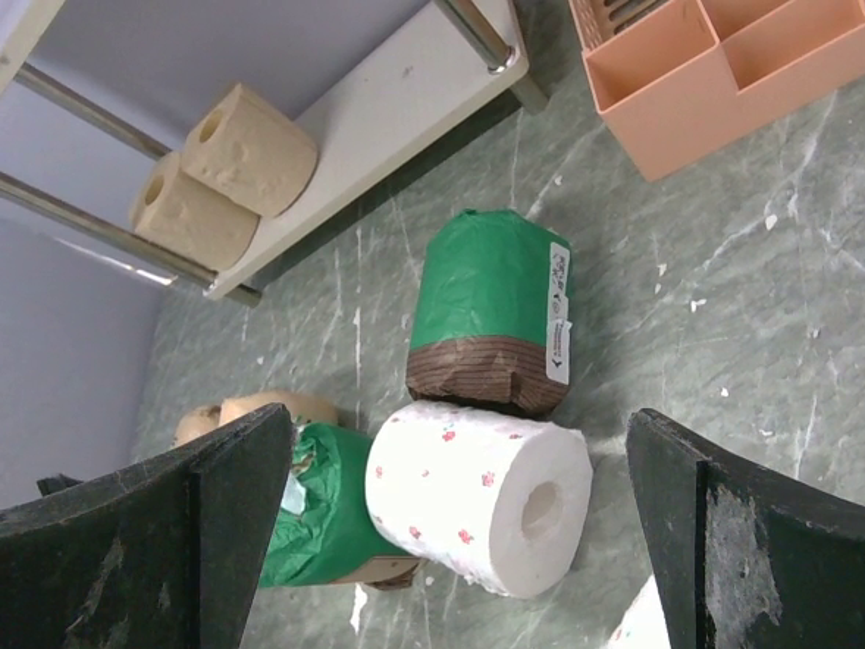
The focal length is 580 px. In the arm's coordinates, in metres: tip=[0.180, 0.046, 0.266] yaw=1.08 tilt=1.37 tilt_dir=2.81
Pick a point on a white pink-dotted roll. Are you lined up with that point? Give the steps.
White pink-dotted roll: at (478, 492)
Where the gripper would land if lowered vertically: (746, 525)
Gap right in the picture ≈ -0.115 m
Gap up in the picture ≈ 0.017 m
Picture right, in the arm's axes = (cos(yaw), sin(yaw)) = (cos(1.08), sin(1.08)) = (0.471, 0.882)
Picture up, in the arm's axes = (-sin(yaw), cos(yaw)) = (-0.882, 0.471)
Move = gap right · picture right + gap up · picture up = -0.115 · (0.471, 0.882) + 0.017 · (-0.882, 0.471) = (-0.069, -0.093) m
New position = tip + move = (0.180, 0.046) + (-0.069, -0.093) = (0.111, -0.047) m
Length of the move = √((-0.069)² + (-0.093)²) = 0.116 m
Lined up (within 0.02 m)? 0.116 ≥ 0.02, so no
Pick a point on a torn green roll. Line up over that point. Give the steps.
Torn green roll: at (316, 507)
Where the gripper would land if lowered vertically: (746, 525)
Gap right in the picture ≈ -0.242 m
Gap up in the picture ≈ 0.018 m
Picture right, in the arm's axes = (cos(yaw), sin(yaw)) = (cos(1.08), sin(1.08)) = (0.471, 0.882)
Picture up, in the arm's axes = (-sin(yaw), cos(yaw)) = (-0.882, 0.471)
Move = gap right · picture right + gap up · picture up = -0.242 · (0.471, 0.882) + 0.018 · (-0.882, 0.471) = (-0.130, -0.205) m
New position = tip + move = (0.180, 0.046) + (-0.130, -0.205) = (0.050, -0.159) m
Length of the move = √((-0.130)² + (-0.205)²) = 0.243 m
Lined up to begin with (within 0.02 m)? 0.243 ≥ 0.02, so no
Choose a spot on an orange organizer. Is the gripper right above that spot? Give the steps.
Orange organizer: at (705, 74)
Where the gripper would land if lowered vertically: (746, 525)
Gap right in the picture ≈ 0.044 m (measured parallel to the ground, though from here the point appears left of the landing spot)
Gap up in the picture ≈ 0.272 m
Picture right, in the arm's axes = (cos(yaw), sin(yaw)) = (cos(1.08), sin(1.08)) = (0.471, 0.882)
Picture up, in the arm's axes = (-sin(yaw), cos(yaw)) = (-0.882, 0.471)
Move = gap right · picture right + gap up · picture up = 0.044 · (0.471, 0.882) + 0.272 · (-0.882, 0.471) = (-0.219, 0.167) m
New position = tip + move = (0.180, 0.046) + (-0.219, 0.167) = (-0.039, 0.213) m
Length of the move = √((-0.219)² + 0.167²) = 0.275 m
Lined up (within 0.02 m)? 0.275 ≥ 0.02, so no
